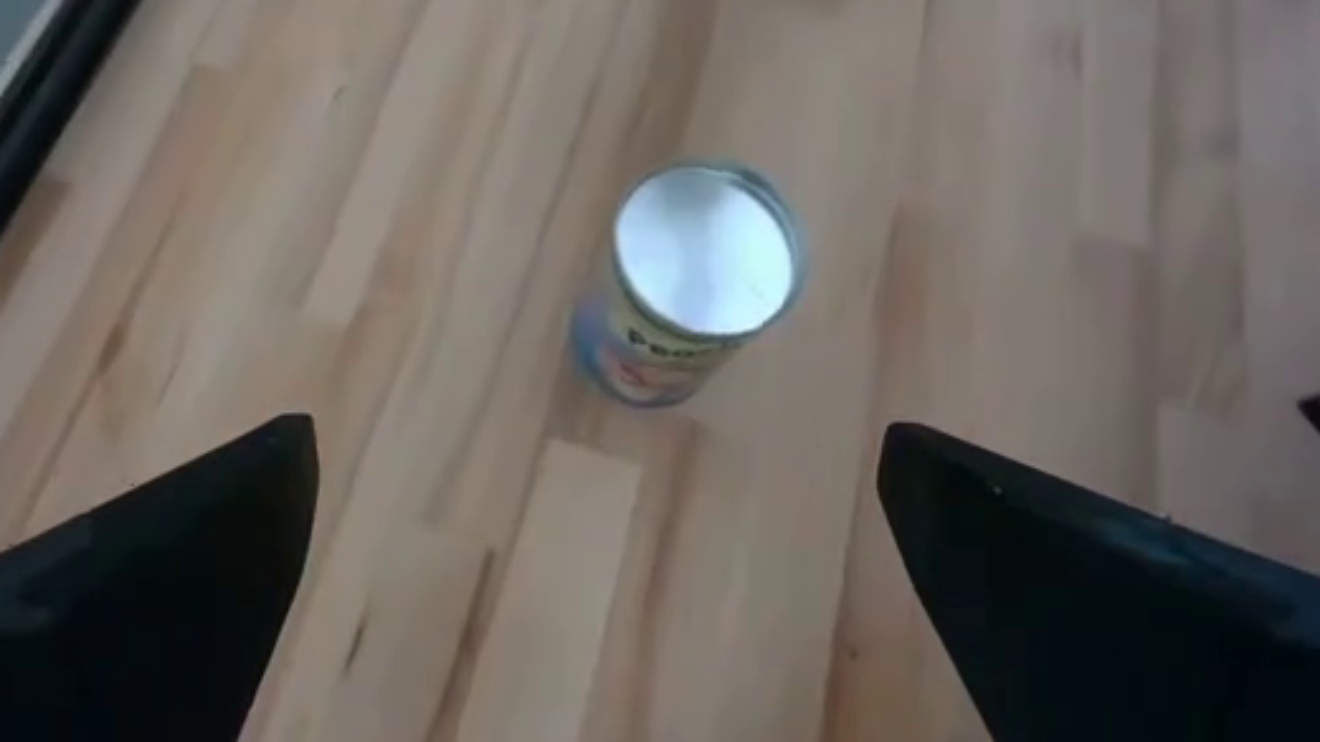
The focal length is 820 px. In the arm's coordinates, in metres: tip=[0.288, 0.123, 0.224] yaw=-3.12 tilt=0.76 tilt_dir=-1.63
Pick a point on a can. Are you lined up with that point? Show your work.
Can: pixel (700, 284)
Going straight down, the gripper lands at: (529, 605)
Gap right in the picture ≈ 0.052 m
Gap up in the picture ≈ 0.097 m
Picture right, in the arm's axes = (cos(yaw), sin(yaw)) = (cos(-3.12), sin(-3.12)) = (-1.000, -0.022)
Picture up, in the arm's axes = (-sin(yaw), cos(yaw)) = (0.022, -1.000)
Move = gap right × picture right + gap up × picture up = 0.052 × (-1.000, -0.022) + 0.097 × (0.022, -1.000) = (-0.050, -0.098) m
New position = tip + move = (0.288, 0.123) + (-0.050, -0.098) = (0.238, 0.025) m
Distance to move = √((-0.050)² + (-0.098)²) = 0.110 m
Lined up (within 0.02 m)? 0.110 ≥ 0.02, so no
